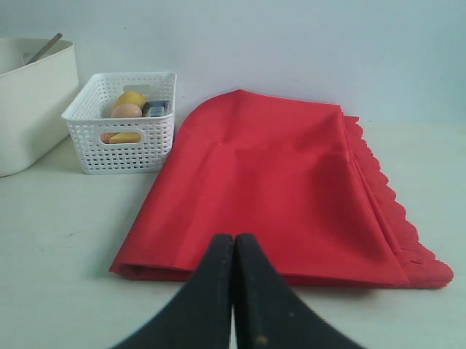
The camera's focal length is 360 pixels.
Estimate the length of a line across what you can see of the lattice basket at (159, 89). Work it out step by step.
Actual size ≈ 13.9 cm
Edge pixels: (67, 123), (174, 123)
Size in pixels = 174 - 67 = 107 px
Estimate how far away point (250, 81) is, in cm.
66.3
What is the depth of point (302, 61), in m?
0.64
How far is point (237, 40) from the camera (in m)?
0.62
